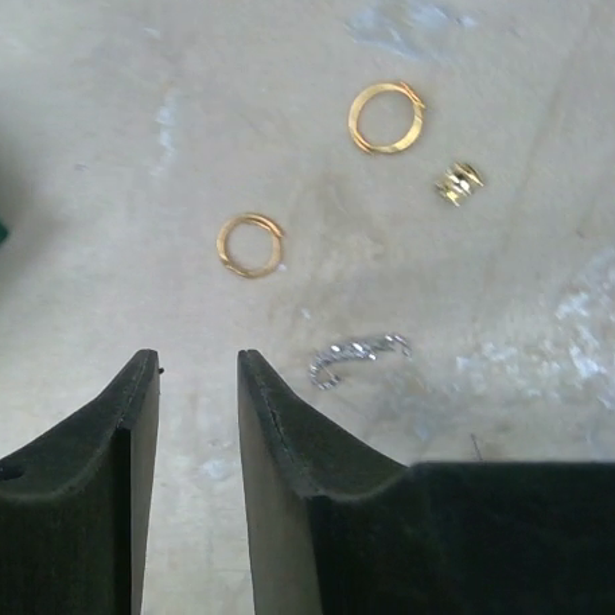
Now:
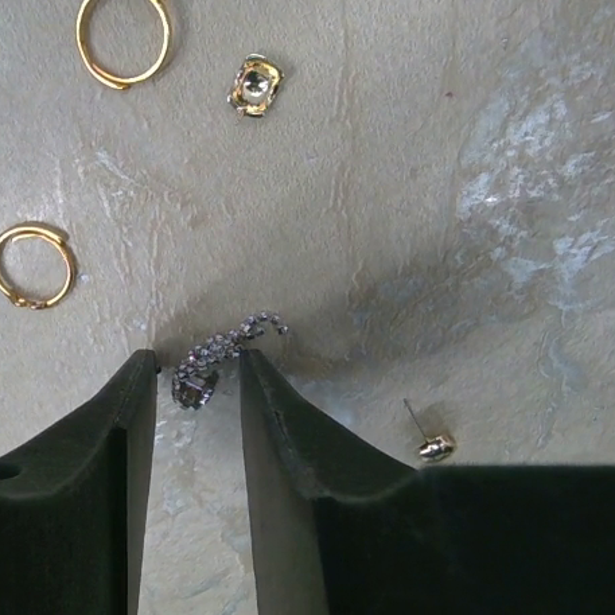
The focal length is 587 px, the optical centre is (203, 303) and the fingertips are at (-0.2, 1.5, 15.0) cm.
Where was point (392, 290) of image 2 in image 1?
[493, 350]
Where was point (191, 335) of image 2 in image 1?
[340, 334]
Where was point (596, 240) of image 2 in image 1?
out of view
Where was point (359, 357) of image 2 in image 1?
[452, 391]
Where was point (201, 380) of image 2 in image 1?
[333, 369]
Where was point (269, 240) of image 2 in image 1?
[423, 286]
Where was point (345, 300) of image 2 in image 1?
[457, 347]
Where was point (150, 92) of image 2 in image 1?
[384, 161]
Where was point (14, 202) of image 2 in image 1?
[257, 198]
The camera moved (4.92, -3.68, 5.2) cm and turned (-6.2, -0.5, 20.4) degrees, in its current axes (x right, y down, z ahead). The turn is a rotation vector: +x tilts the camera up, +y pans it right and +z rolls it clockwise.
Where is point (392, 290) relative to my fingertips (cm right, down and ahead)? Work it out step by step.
In image 1: (493, 350)
Lens distortion: small
Without the rotation = (493, 350) rotated by (6.2, 0.5, -20.4) degrees = (488, 182)
Shift in y = 182 - 290 = -108 px
Pixels from centre = 182 - 303 = -121 px
Depth = (focal length * move down - pixels from centre * move ahead) / shift = (587 * (-3.68) - (-121) * 5.2) / (-108) = (-2160.16 - (-629.2)) / (-108) = -1530.96 / (-108) = 14.2 cm
Right of the camera = (x - centre x) * depth / focal length = (392 - 203) * 14.2 / 587 = 4.6 cm
Down from the camera = (y - centre y) * depth / focal length = (290 - 303) * 14.2 / 587 = -0.3 cm
From the fingertips = (right, down, depth) - fingertips = (4.6, -0.3, 14.2) - (-0.2, 1.5, 15.0) = (4.8, -1.8, -0.8) cm
Would closing now pinch that exact spot? maybe
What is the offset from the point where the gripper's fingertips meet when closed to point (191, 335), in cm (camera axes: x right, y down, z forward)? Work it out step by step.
In image 1: (340, 334)
Lens distortion: small
Without the rotation = (340, 334) rotated by (6.2, 0.5, -20.4) degrees = (337, 221)
Shift in x = 337 - 191 = 146 px
Pixels from centre = 337 - 203 = 134 px
Depth = (focal length * move right - pixels from centre * move ahead) / shift = (587 * 4.92 - 134 * 5.2) / 146 = (2888.04 - 696.8) / 146 = 2191.24 / 146 = 15.0 cm
Right of the camera = (x - centre x) * depth / focal length = (191 - 203) * 15.0 / 587 = -0.3 cm
Down from the camera = (y - centre y) * depth / focal length = (335 - 303) * 15.0 / 587 = 0.8 cm
From the fingertips = (right, down, depth) - fingertips = (-0.3, 0.8, 15.0) - (-0.2, 1.5, 15.0) = (-0.1, -0.7, 0.0) cm
Would closing now pinch that exact spot? maybe
